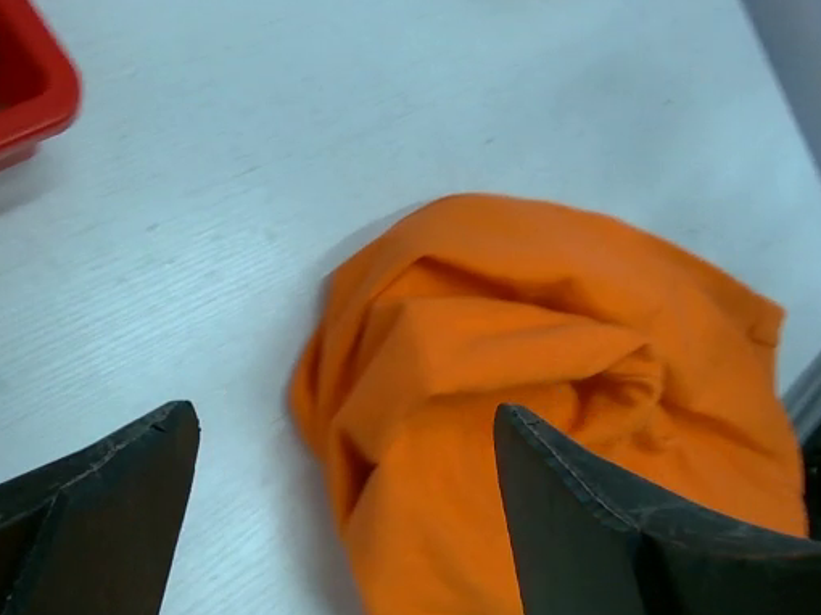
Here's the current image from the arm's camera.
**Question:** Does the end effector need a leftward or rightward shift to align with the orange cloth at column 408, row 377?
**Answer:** right

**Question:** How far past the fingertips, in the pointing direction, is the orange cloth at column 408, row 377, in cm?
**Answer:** 10.3

